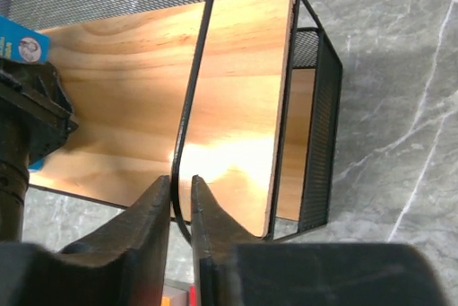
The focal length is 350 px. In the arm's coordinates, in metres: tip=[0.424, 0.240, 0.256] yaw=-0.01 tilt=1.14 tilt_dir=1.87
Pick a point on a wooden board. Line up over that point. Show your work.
Wooden board: at (125, 66)
Where the gripper would land: (251, 190)
Error right in the picture ~ -0.104 m
Error up in the picture ~ 0.098 m
Picture right, in the arm's axes = (cos(yaw), sin(yaw)) = (cos(-0.01), sin(-0.01)) = (1.000, -0.010)
Picture up, in the arm's axes = (-sin(yaw), cos(yaw)) = (0.010, 1.000)
Move = error right * picture right + error up * picture up = -0.104 * (1.000, -0.010) + 0.098 * (0.010, 1.000) = (-0.103, 0.099) m
New position = tip + move = (0.424, 0.240) + (-0.103, 0.099) = (0.321, 0.339) m
Length of the move = sqrt((-0.103)**2 + 0.099**2) = 0.143 m
Lined up before moving (within 0.02 m)? 0.143 >= 0.02, so no
